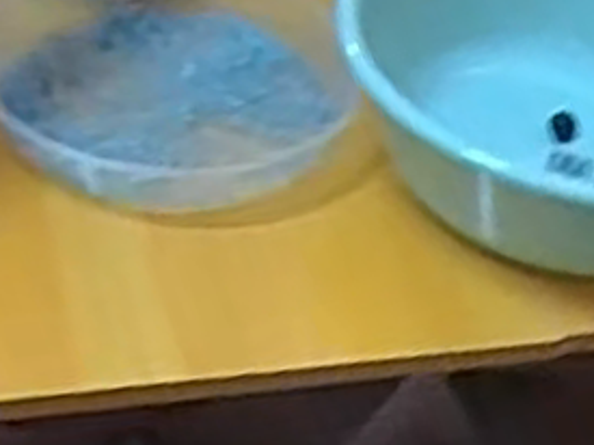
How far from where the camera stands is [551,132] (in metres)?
0.925

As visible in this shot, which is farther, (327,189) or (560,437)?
(560,437)

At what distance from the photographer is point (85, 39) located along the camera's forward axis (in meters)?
0.960

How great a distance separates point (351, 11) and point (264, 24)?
110mm

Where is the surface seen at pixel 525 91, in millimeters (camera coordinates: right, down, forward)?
(141, -81, 935)

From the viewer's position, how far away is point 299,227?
850 mm

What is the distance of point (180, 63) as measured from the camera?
93.7 cm

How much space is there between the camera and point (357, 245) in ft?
2.826

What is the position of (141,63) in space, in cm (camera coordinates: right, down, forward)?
(-9.1, -9.4, 94.0)

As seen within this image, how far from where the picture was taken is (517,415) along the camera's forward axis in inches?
46.48

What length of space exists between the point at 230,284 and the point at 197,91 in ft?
0.395

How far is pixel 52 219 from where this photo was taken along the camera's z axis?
875 mm

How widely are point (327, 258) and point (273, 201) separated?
0.043 m

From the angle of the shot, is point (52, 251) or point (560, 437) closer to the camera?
point (52, 251)

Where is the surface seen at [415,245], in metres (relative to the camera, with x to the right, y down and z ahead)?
(0.067, 0.013, 0.861)

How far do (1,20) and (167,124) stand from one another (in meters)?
0.145

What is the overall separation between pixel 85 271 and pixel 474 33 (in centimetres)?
27.2

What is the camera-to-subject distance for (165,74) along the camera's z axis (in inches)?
36.60

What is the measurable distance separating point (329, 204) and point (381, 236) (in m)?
0.035

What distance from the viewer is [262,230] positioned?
852 millimetres
